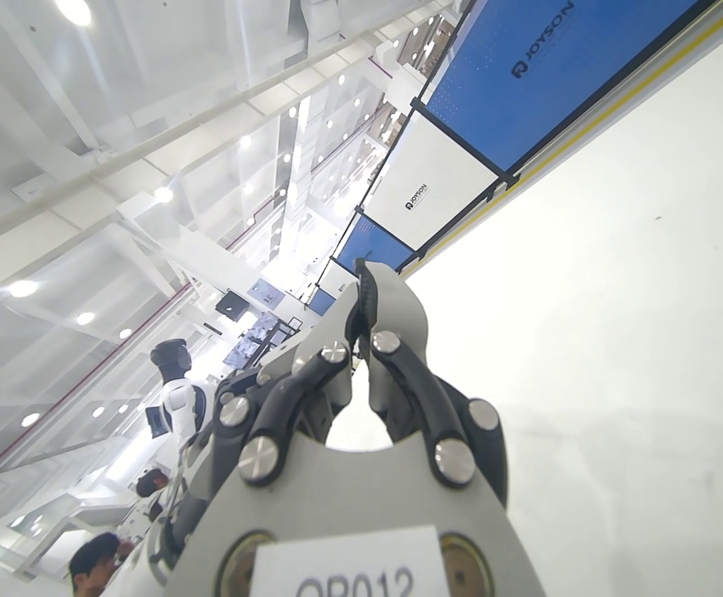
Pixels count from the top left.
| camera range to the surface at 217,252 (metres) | 5.778 |
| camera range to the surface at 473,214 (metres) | 2.570 |
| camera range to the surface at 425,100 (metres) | 2.079 |
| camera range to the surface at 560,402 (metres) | 0.174 |
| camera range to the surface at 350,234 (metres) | 3.675 |
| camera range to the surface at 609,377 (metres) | 0.158 |
